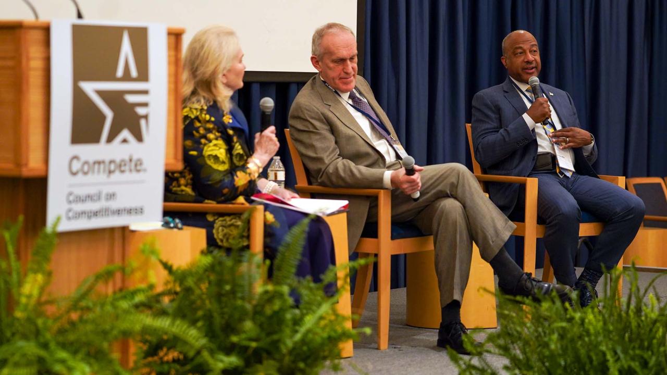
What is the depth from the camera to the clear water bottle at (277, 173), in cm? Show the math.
Edges: (279, 156), (278, 185)
Physical size parallel to the image plane ≈ 12.1 cm
Size in pixels = √((279 − 278)² + (185 − 156)²) = 29 px
Focal length ≈ 1700 px
Distance = focal length × physical size ÷ size in pixels = 1700 × 12.1 ÷ 29 = 709.3 cm
